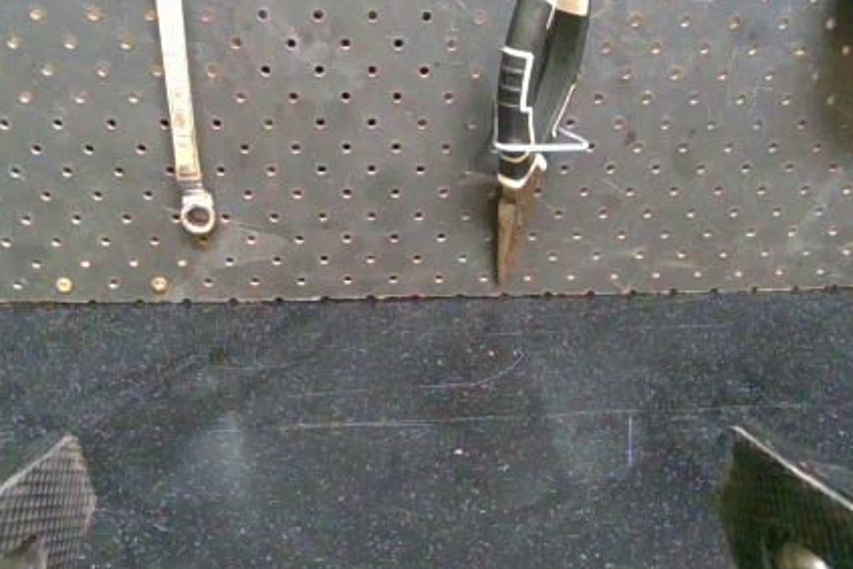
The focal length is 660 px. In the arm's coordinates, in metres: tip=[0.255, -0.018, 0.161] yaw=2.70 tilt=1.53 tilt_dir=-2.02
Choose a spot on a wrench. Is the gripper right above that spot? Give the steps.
Wrench: at (176, 47)
Where the gripper would land: below the image
Error right in the image ≈ -0.115 m
Error up in the image ≈ 0.239 m
Image right, in the arm's axes = (cos(yaw), sin(yaw)) = (cos(2.70), sin(2.70)) = (-0.904, 0.427)
Image up, in the arm's axes = (-sin(yaw), cos(yaw)) = (-0.427, -0.904)
Move = error right × image right + error up × image up = -0.115 × (-0.904, 0.427) + 0.239 × (-0.427, -0.904) = (0.002, -0.265) m
New position = tip + move = (0.255, -0.018) + (0.002, -0.265) = (0.257, -0.283) m
Distance to move = √(0.002² + (-0.265)²) = 0.265 m
Lined up (within 0.02 m)? 0.265 ≥ 0.02, so no
